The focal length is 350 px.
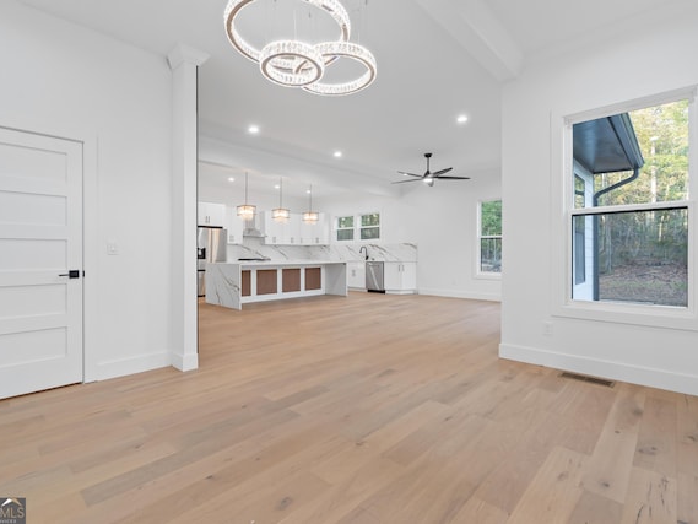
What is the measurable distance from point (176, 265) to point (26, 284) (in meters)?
1.05

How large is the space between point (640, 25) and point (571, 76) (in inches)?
20.5

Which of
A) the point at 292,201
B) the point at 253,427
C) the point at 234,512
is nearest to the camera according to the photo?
the point at 234,512

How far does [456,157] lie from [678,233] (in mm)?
4717

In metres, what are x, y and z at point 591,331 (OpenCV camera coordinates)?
(2.08, 0.60, 3.05)

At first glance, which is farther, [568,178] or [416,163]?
[416,163]

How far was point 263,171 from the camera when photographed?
6.29 metres

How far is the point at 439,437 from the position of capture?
6.48 ft

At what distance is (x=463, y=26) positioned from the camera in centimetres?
263

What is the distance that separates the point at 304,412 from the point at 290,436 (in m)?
0.30

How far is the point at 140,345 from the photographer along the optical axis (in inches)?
121

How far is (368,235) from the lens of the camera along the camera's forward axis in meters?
10.3

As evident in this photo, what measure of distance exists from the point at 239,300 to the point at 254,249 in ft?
12.9

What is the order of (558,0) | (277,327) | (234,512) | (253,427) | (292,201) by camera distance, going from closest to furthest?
1. (234,512)
2. (253,427)
3. (558,0)
4. (277,327)
5. (292,201)

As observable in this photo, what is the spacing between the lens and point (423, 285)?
9.03 meters

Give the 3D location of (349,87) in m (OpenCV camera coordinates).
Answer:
(0.00, -1.48, 2.96)

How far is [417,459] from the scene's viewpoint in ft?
5.77

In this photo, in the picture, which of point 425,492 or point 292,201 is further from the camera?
point 292,201

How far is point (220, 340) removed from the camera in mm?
4131

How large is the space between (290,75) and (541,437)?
119 inches

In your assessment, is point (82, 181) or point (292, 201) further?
point (292, 201)

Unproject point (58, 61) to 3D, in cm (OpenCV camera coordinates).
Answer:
(-227, -156, 266)

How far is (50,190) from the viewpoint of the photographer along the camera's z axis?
2629mm
